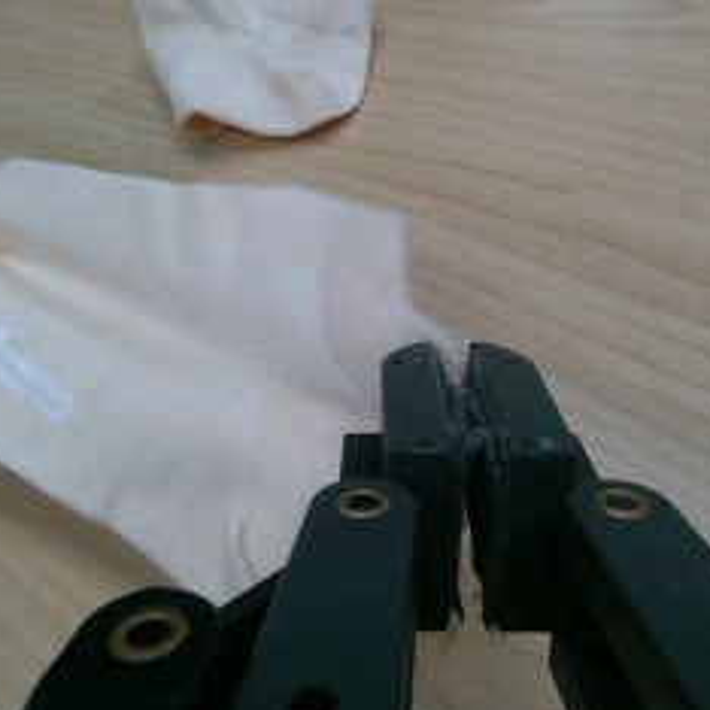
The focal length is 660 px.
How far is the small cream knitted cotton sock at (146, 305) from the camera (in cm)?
15.3
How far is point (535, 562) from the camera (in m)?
0.078
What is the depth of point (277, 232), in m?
0.150
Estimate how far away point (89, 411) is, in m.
0.145
